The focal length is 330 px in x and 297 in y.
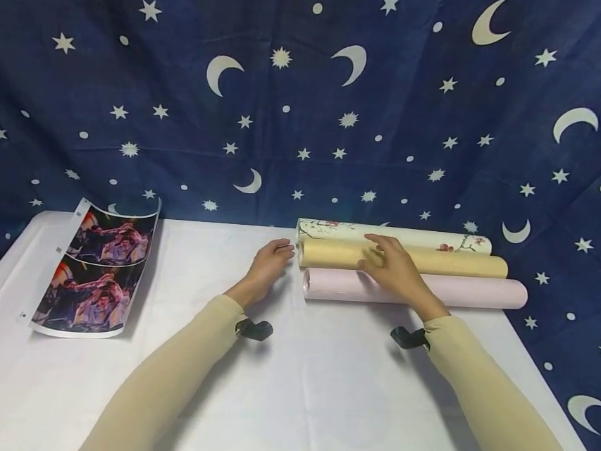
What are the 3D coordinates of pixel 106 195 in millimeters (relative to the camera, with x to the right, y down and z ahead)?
(-413, -73, 664)

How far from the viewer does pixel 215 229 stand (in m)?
0.75

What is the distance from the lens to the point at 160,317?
1.804ft

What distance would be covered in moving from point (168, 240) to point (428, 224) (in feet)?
2.00

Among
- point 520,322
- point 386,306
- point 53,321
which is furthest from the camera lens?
point 520,322

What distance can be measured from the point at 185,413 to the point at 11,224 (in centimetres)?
54.3

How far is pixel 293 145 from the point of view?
0.66 meters

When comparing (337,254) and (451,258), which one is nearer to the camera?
(337,254)

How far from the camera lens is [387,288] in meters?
0.56

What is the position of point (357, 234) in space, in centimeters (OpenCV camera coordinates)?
(12.0, 2.1, 71.5)

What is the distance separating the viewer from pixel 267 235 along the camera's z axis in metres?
0.77

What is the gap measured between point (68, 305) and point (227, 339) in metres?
0.31

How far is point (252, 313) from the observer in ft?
1.98

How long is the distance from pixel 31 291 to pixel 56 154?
0.29 meters

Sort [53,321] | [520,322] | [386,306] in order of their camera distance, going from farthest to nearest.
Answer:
[520,322]
[386,306]
[53,321]

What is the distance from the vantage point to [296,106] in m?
0.61

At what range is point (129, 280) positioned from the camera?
1.868 feet

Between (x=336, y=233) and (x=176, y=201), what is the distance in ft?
1.18

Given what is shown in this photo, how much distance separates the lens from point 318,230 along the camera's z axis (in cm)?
71.2

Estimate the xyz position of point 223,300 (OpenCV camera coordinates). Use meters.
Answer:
(-0.113, 0.122, 0.470)

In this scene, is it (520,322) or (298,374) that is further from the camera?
(520,322)

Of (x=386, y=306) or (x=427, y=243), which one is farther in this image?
(x=427, y=243)

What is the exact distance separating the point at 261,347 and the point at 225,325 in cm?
13.4
